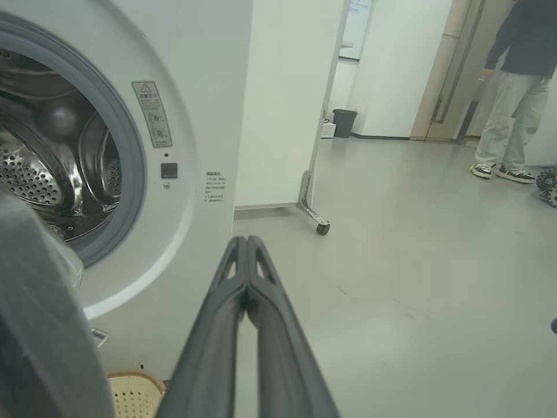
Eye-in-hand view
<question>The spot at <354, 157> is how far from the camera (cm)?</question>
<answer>It's 255.6 centimeters away.</answer>
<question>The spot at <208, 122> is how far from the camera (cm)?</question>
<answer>It's 33.9 centimeters away.</answer>
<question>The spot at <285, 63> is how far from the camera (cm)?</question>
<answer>It's 101.1 centimeters away.</answer>
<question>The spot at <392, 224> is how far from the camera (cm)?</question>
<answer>It's 142.5 centimeters away.</answer>
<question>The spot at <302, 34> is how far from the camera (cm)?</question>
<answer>It's 99.3 centimeters away.</answer>
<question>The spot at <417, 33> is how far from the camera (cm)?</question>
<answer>It's 288.7 centimeters away.</answer>
